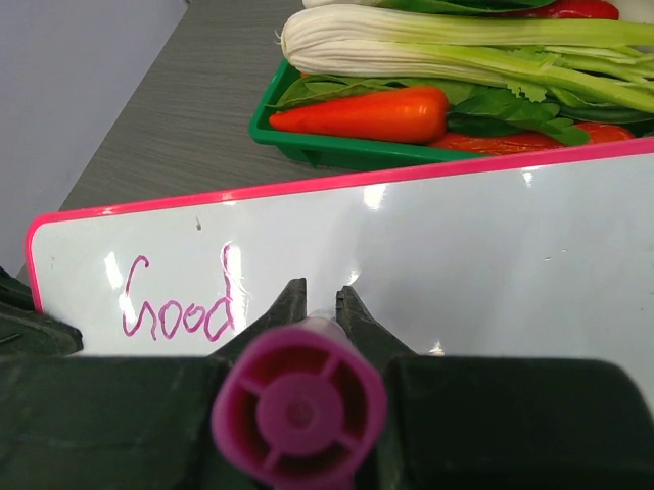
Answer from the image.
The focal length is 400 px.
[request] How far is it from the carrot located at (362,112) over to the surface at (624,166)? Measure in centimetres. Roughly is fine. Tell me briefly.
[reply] I'd say 22 centimetres.
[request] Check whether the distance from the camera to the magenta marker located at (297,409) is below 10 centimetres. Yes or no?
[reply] Yes.
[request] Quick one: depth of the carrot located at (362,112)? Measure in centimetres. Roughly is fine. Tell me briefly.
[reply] Depth: 33 centimetres.
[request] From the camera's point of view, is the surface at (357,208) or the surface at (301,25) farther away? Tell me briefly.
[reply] It's the surface at (301,25).
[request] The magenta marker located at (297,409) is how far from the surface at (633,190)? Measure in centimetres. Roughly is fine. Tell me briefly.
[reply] About 15 centimetres, straight-line.
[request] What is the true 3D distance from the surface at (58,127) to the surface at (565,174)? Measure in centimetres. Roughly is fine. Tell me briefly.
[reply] ~72 centimetres
